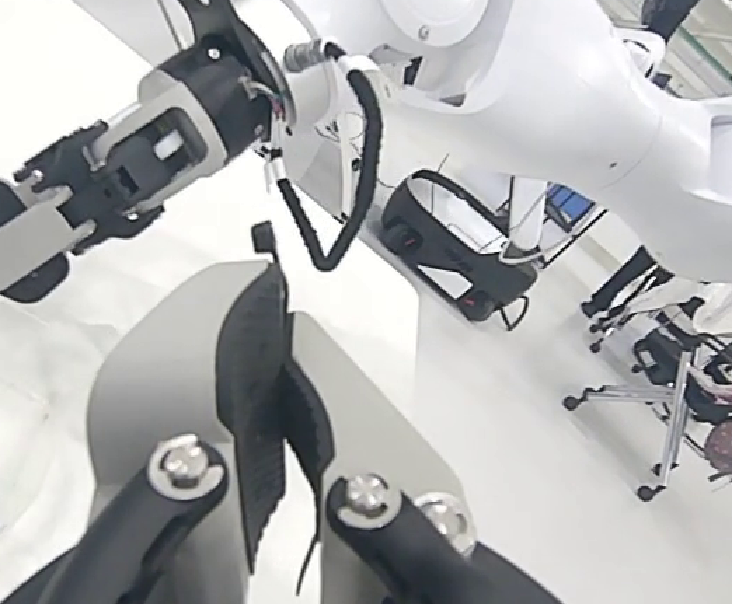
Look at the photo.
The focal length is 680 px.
estimated 3D distance, the point at (492, 307) to the point at (255, 352)	285 cm
the point at (255, 352) camera depth	11 cm
which nearer the point at (697, 63) vs the point at (492, 307)	the point at (492, 307)
estimated depth of the point at (637, 429)	342 cm
the point at (295, 4) depth	30 cm
